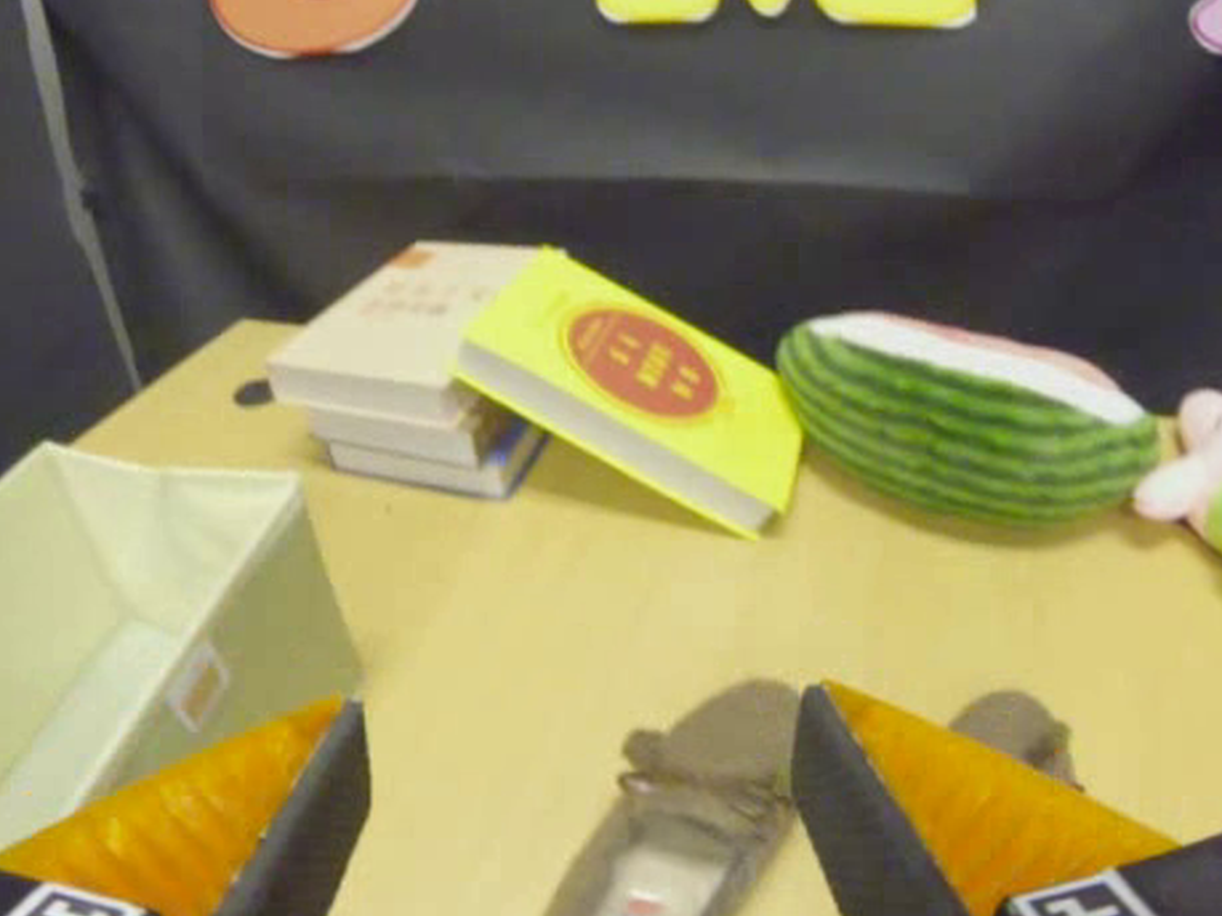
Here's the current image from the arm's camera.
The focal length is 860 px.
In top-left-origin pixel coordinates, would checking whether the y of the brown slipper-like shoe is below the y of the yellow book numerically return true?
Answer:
no
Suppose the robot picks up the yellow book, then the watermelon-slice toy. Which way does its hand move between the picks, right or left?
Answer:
right
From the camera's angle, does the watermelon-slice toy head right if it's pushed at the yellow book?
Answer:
no
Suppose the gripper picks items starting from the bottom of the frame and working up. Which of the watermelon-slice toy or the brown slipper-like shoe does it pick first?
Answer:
the brown slipper-like shoe
